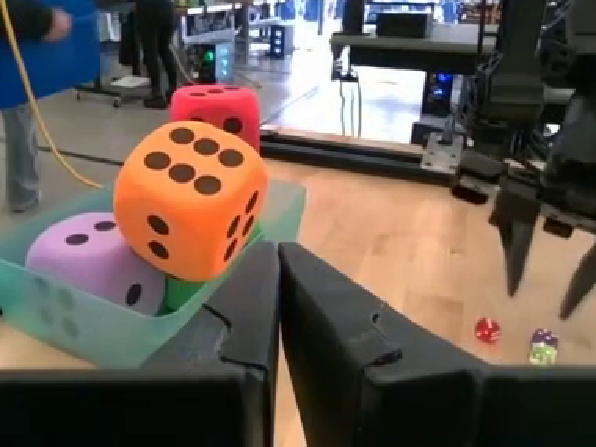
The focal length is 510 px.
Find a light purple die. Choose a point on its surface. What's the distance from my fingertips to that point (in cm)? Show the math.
Where the fingertips would meet: pixel (276, 259), depth ≈ 11.0 cm
Light purple die: pixel (80, 253), depth ≈ 36.1 cm
Forward = object depth - fingertip depth = 36.1 - 11.0 = 25.1 cm
Right of the fingertips ≈ -11.6 cm
Down from the fingertips ≈ 4.0 cm
Straight-line distance = sqrt(forward^2 + right^2 + down^2) = sqrt(25.1^2 + (-11.6)^2 + 4.0^2) = 27.9 cm
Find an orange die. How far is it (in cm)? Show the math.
Position in the image: (192, 178)
Opposite edges: (153, 265), (221, 130)
Size in pixels = sqrt((221 - 153)^2 + (265 - 130)^2) = 151 px
True size ≈ 10.1 cm
Depth = focal length * true size / size in pixels = 510 * 10.1 / 151 = 34.1 cm
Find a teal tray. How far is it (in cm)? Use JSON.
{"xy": [98, 330], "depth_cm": 34.2}
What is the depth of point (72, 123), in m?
3.830
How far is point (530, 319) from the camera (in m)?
0.427
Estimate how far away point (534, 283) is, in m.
0.479
